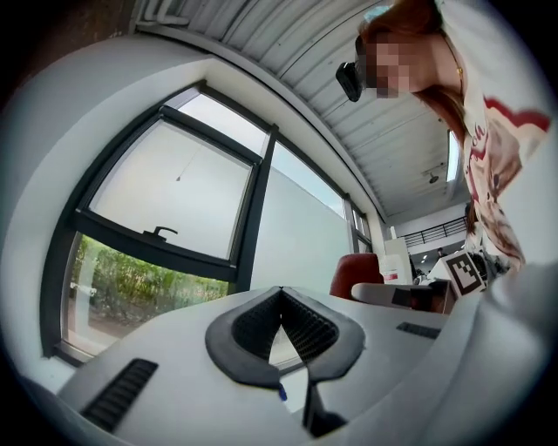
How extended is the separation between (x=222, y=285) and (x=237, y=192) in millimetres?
614

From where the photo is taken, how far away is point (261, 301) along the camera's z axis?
3.17 inches

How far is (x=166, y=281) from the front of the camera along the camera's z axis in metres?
0.521

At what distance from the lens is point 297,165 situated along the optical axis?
59.78 inches

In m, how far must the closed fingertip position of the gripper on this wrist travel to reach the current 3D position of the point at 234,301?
0.050

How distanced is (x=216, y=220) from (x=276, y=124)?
129.7cm

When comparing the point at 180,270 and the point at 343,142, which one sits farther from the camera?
the point at 343,142

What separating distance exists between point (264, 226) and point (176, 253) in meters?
0.569

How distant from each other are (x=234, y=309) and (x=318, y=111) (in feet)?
6.528

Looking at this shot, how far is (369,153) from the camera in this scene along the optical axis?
1716 millimetres

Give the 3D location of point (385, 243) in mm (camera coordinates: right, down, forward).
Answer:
(2136, 424, 2235)

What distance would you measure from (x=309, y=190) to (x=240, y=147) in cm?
90.9

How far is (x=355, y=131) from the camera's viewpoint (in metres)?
1.465

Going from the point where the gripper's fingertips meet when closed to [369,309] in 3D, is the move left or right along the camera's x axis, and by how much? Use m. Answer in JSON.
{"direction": "right", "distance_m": 0.045}

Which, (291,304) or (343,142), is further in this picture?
(343,142)

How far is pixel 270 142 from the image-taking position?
1.142 m

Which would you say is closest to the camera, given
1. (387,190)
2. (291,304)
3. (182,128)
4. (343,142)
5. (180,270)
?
(291,304)

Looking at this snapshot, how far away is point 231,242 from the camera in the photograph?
723 mm

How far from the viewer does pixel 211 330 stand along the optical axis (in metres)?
0.049

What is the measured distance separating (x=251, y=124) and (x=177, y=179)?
100.9 centimetres

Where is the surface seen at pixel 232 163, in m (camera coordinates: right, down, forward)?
(-0.364, -0.454, 0.926)

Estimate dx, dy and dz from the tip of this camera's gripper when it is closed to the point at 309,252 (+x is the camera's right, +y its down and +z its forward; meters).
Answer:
(0.258, 0.219, 1.066)

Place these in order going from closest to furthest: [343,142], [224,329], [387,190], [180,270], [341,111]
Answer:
[224,329] < [180,270] < [341,111] < [343,142] < [387,190]

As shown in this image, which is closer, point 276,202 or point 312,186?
point 276,202

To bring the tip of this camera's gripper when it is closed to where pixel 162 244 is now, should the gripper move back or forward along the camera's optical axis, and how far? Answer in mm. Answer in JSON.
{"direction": "forward", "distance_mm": 362}

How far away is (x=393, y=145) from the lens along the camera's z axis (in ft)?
4.860

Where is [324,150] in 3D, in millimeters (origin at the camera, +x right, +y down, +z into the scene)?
(582, -945, 1545)
